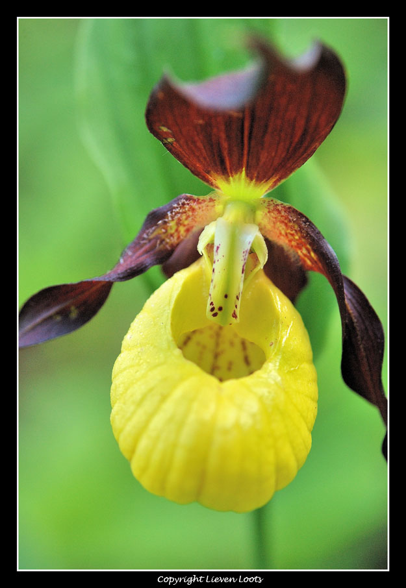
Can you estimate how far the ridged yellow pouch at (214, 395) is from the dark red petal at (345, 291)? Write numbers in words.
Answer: Thirty millimetres
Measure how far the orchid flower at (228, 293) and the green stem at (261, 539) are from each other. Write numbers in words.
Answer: Forty-six millimetres
